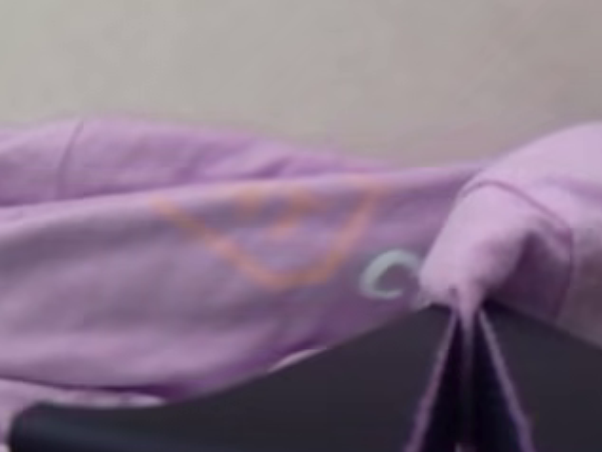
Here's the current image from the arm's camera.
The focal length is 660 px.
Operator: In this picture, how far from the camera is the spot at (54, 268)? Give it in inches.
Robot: 9.0 in
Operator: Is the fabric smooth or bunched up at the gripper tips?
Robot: It is bunched up at the gripper tips.
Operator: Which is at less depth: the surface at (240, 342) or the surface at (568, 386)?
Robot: the surface at (568, 386)
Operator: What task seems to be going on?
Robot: The gripper seems to be handling a piece of fabric, perhaps to fold or move it.
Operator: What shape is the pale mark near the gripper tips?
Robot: A curved, C-like hook
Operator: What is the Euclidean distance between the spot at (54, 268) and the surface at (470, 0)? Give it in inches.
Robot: 7.5 in
